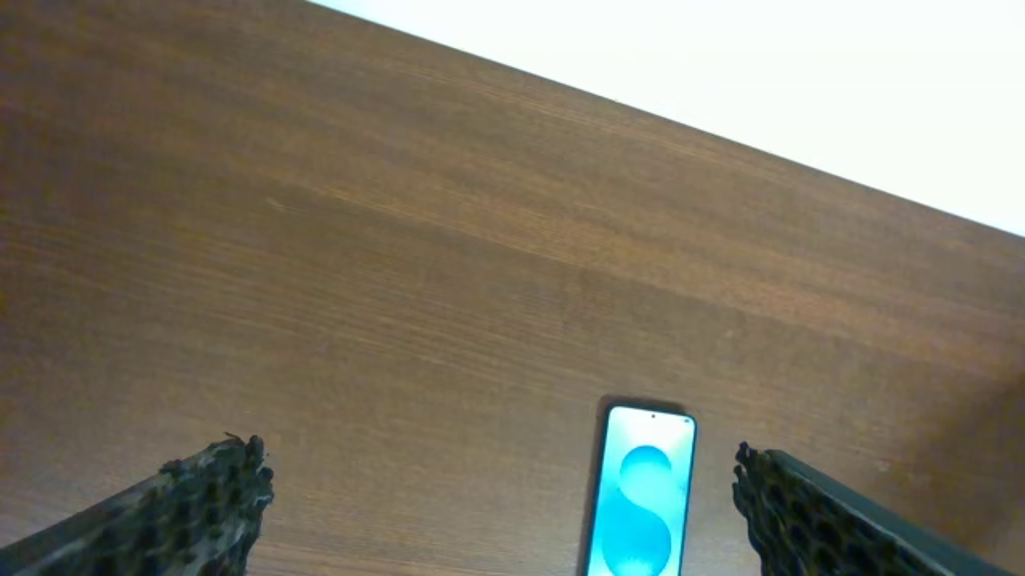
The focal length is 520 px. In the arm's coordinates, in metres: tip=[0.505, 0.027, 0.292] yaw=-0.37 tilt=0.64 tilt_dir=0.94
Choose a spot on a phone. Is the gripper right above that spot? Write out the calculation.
Phone: at (635, 535)
Where the gripper would land: (433, 395)
Gap right in the picture: about 0.158 m
Gap up in the picture: about -0.105 m
Picture right, in the arm's axes = (cos(yaw), sin(yaw)) = (cos(-0.37), sin(-0.37)) = (0.932, -0.362)
Picture up, in the arm's axes = (-sin(yaw), cos(yaw)) = (0.362, 0.932)
Move = gap right * picture right + gap up * picture up = 0.158 * (0.932, -0.362) + (-0.105) * (0.362, 0.932) = (0.109, -0.155) m
Target = tip + move = (0.505, 0.027) + (0.109, -0.155) = (0.614, -0.128) m
Distance to move = sqrt(0.109^2 + (-0.155)^2) = 0.189 m
Lined up (within 0.02 m)? 0.189 >= 0.02, so no
